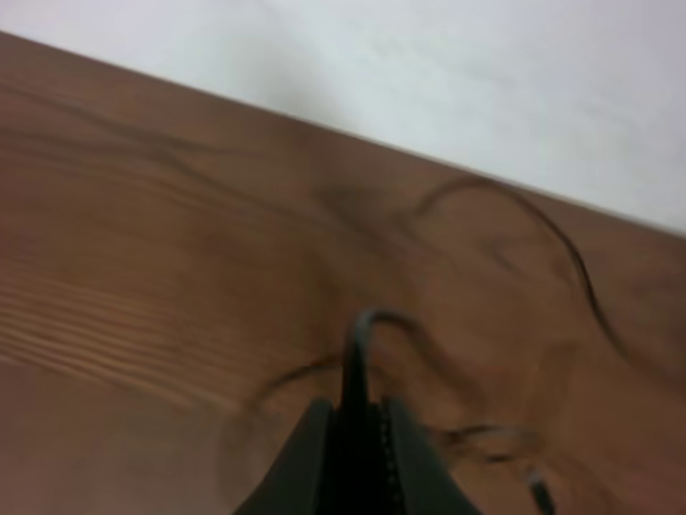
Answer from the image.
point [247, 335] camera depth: 456 mm
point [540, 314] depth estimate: 524 mm
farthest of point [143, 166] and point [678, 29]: Point [143, 166]
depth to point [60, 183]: 490 mm
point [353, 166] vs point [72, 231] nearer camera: Point [72, 231]
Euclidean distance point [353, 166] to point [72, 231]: 310 mm
